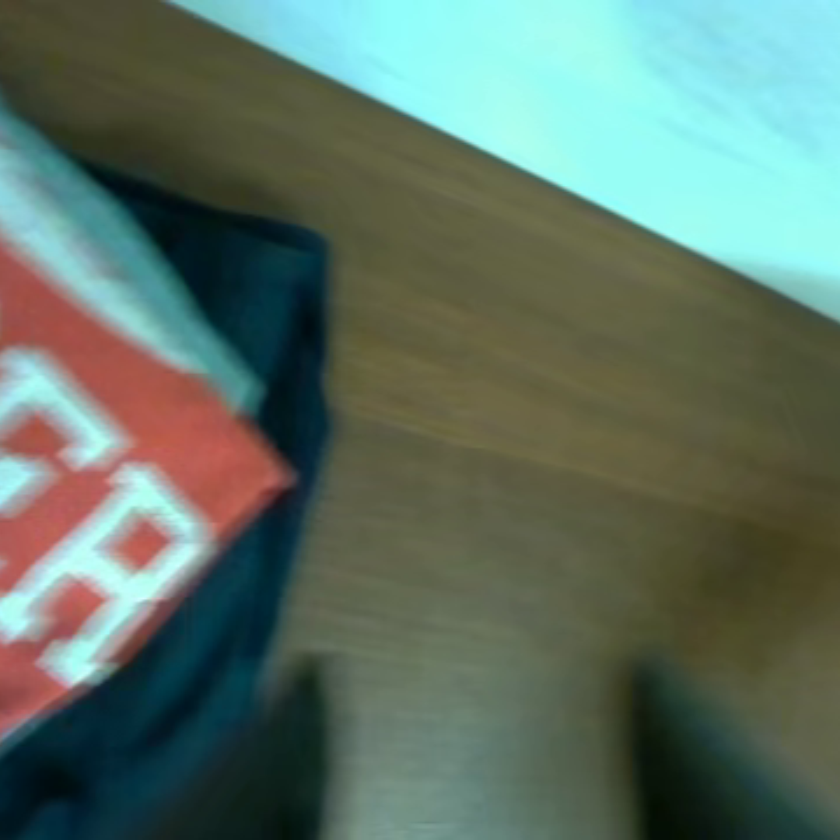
Gripper-frame vertical error to the dark navy garment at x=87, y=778? In cm, please. -> 14.2 cm down
Should the end effector go left or right so it's aligned with the dark navy garment? -> Left
Looking down the gripper's axis, how far ahead of the tips is the dark navy garment? In cm, please. -> 9.9 cm
